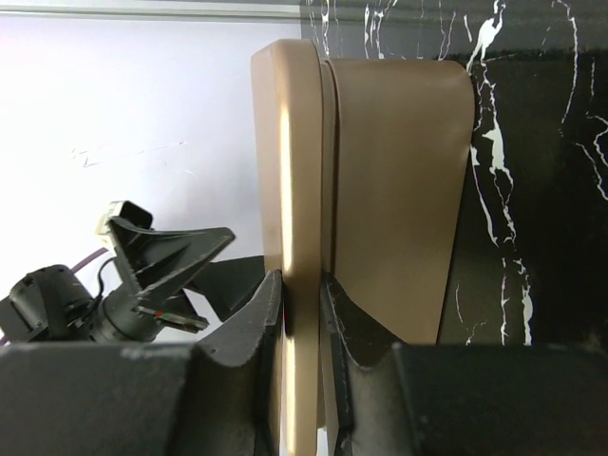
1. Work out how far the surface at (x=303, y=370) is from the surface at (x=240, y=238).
15.0 inches
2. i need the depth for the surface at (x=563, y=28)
3.9 inches
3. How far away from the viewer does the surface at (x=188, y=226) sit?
19.4 inches
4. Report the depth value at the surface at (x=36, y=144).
17.8 inches
